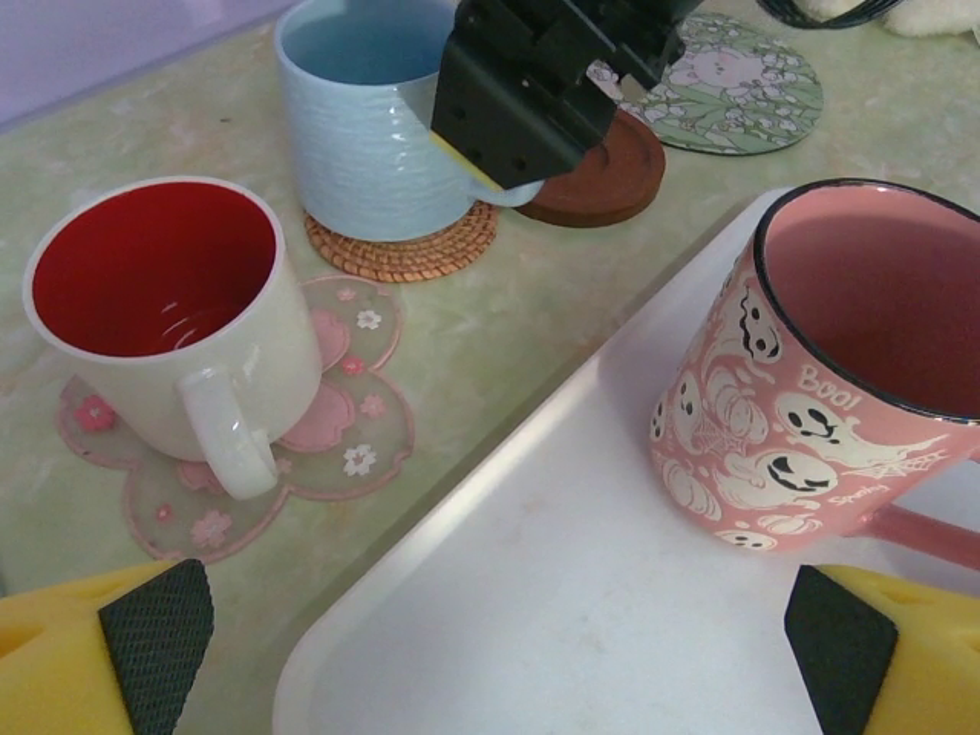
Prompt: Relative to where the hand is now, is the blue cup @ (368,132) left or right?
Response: I'm going with left.

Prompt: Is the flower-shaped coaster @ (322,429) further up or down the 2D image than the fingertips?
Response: The flower-shaped coaster @ (322,429) is further up in the 2D image.

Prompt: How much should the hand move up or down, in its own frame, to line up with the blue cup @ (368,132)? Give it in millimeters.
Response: It's 34 mm up in the gripper's frame.

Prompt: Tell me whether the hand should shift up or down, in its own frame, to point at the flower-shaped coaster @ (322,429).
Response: It's down.

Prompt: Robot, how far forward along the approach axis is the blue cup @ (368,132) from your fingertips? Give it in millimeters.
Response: It's 208 mm.

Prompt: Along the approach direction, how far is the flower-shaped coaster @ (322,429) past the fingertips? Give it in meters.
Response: The flower-shaped coaster @ (322,429) is 0.145 m ahead.

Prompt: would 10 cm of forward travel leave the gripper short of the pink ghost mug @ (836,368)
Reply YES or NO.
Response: NO

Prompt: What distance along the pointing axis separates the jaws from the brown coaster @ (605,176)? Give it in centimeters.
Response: 29.5 cm more.

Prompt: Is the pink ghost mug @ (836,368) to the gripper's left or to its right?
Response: Right, as far as I can tell.

